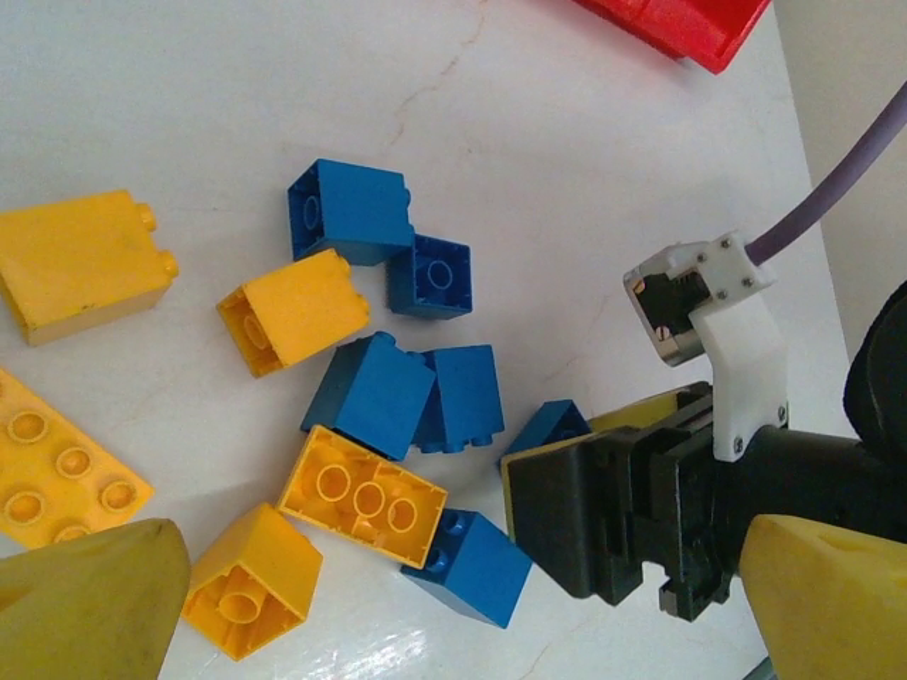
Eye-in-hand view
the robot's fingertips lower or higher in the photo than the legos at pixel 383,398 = lower
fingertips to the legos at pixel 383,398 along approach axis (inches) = 4.3
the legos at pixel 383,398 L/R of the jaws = left
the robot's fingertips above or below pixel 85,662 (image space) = above
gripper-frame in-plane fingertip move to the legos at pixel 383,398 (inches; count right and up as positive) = -1.1, -1.5
